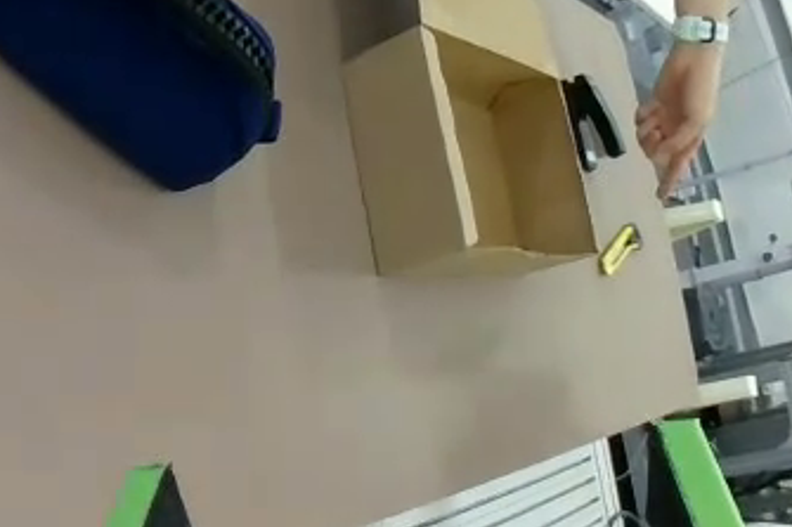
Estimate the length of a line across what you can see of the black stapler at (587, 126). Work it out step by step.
Real span: about 11.5 cm
Edge pixels: (567, 80), (603, 160)
Span in pixels = sqrt((603 - 567)^2 + (160 - 80)^2) = 88 px
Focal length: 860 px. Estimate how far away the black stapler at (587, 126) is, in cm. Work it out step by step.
Depth = focal length * real span / span in pixels = 860 * 11.5 / 88 = 112.4 cm
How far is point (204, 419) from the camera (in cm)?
50.0
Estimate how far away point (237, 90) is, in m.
0.478
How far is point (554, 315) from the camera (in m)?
0.889
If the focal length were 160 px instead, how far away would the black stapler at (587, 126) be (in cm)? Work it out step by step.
Depth = focal length * real span / span in pixels = 160 * 11.5 / 88 = 20.9 cm
